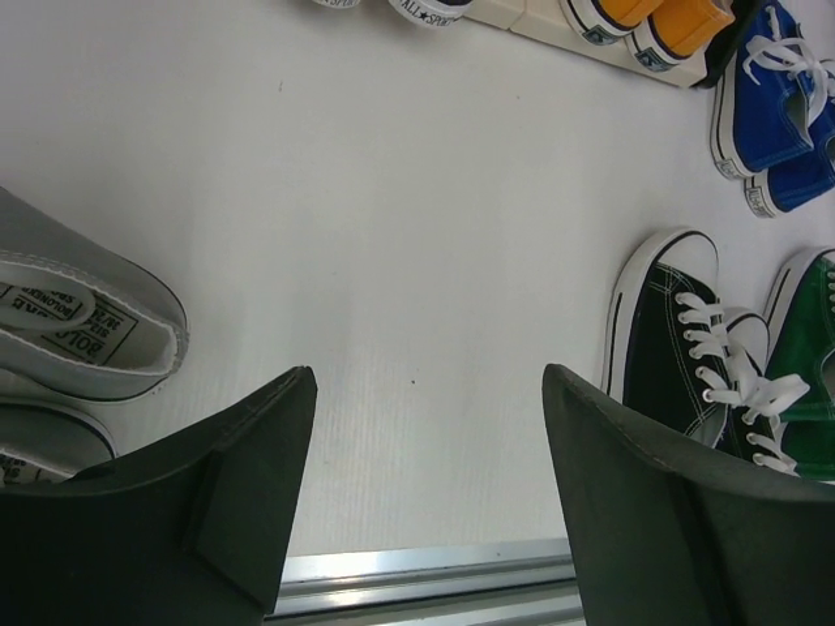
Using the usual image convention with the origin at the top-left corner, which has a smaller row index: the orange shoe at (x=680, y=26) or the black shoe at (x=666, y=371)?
the orange shoe
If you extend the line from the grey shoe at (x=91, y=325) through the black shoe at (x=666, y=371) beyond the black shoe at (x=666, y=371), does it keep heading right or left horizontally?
right
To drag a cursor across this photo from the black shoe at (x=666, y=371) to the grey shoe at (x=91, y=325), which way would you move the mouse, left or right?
left
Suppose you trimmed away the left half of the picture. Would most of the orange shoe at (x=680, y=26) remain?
yes
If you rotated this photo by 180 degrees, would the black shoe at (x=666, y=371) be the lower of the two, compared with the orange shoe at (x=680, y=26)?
no
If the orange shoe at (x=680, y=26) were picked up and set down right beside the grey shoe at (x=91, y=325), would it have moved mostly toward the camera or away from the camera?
toward the camera
